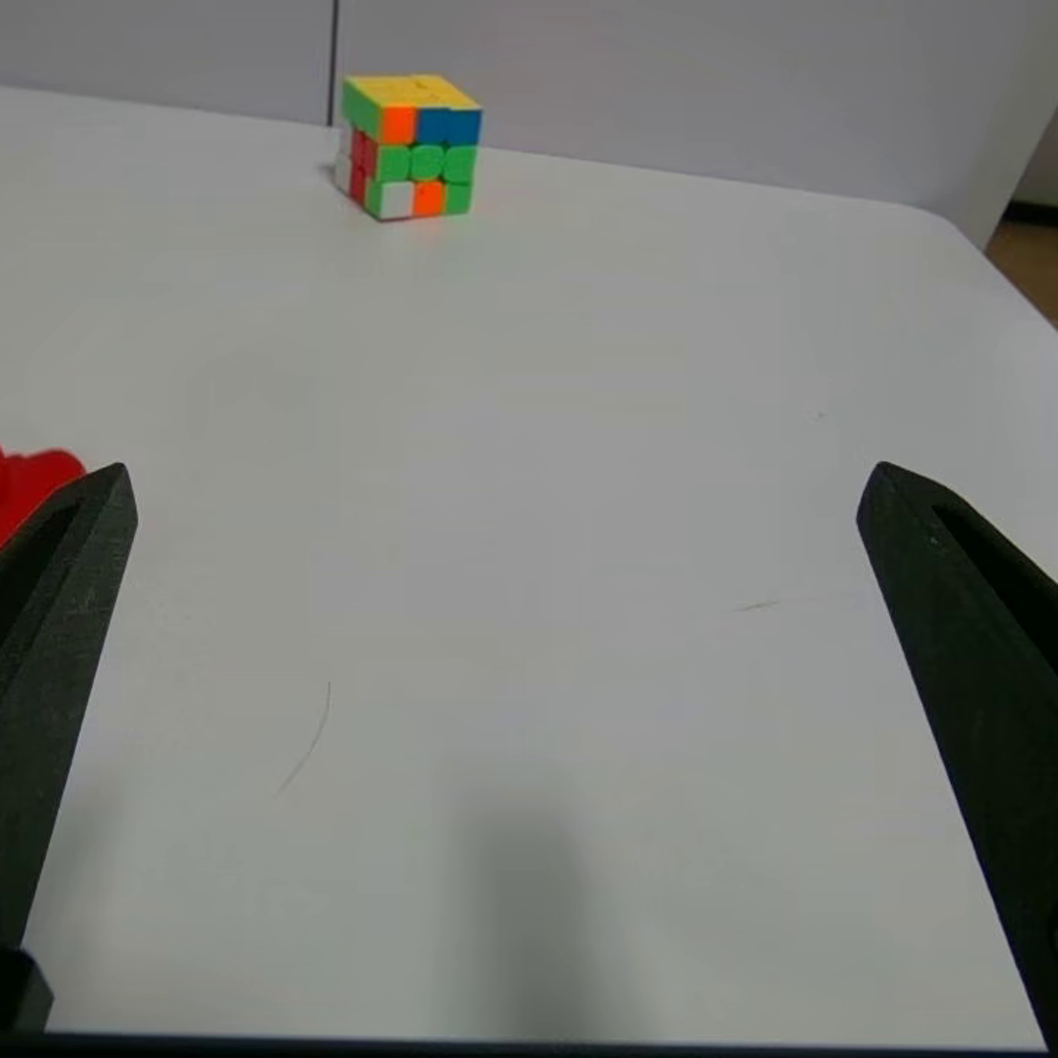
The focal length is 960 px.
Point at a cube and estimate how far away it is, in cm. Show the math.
Pixel: (413, 119)
Edges: (401, 218), (414, 75)
Size in pixels = √((414 − 401)² + (218 − 75)²) = 144 px
Physical size ≈ 7.4 cm
Distance = focal length × physical size / size in pixels = 960 × 7.4 / 144 = 49.3 cm
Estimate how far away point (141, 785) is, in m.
0.219
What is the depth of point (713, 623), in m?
0.285
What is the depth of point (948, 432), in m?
0.397
